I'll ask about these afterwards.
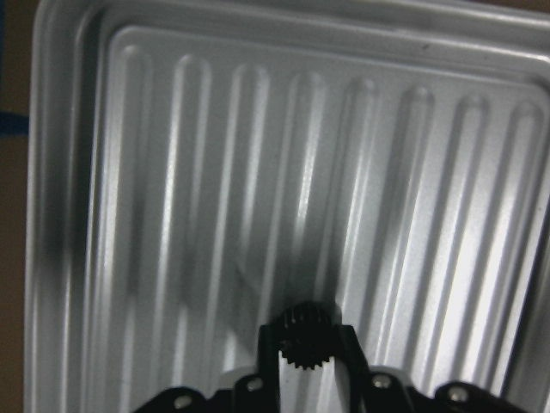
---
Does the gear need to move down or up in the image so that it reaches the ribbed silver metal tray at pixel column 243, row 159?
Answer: Up.
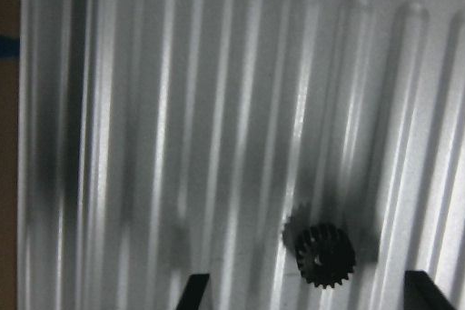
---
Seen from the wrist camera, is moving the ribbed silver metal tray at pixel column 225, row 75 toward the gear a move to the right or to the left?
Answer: Right.
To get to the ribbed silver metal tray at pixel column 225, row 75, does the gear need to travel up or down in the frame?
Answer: Up.
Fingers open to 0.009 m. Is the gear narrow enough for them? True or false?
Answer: False.
